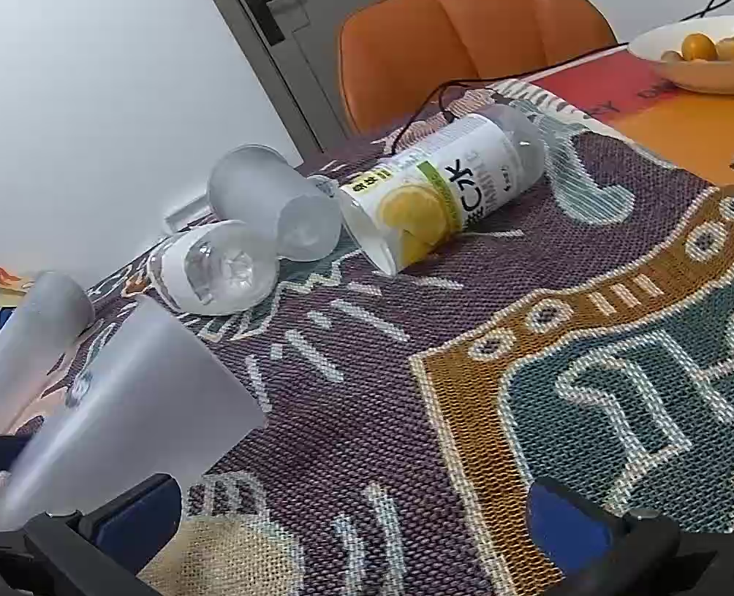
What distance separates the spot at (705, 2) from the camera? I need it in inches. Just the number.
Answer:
30.2
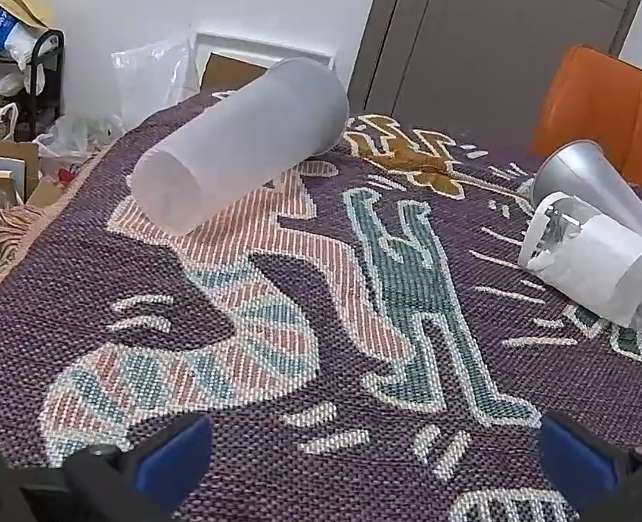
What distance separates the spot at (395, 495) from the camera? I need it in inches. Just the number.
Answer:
8.3
